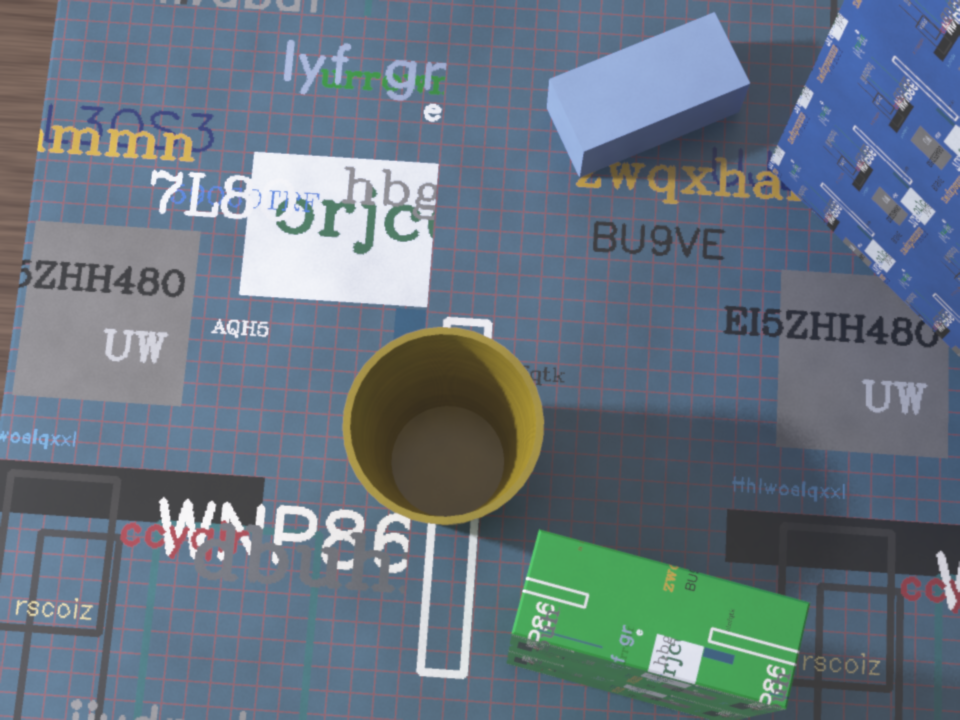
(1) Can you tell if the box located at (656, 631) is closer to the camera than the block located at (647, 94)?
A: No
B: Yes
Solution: B
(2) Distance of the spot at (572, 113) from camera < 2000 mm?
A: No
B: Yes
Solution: B
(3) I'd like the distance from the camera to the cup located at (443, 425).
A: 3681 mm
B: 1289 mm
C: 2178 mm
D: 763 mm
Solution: D
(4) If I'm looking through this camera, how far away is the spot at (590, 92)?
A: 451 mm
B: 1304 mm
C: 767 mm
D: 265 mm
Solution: C
